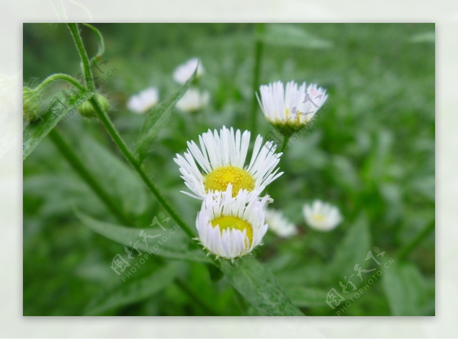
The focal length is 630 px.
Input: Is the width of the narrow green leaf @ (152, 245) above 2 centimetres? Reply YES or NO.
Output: NO
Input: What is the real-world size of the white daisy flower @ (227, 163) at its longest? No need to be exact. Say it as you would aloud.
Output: Two centimetres
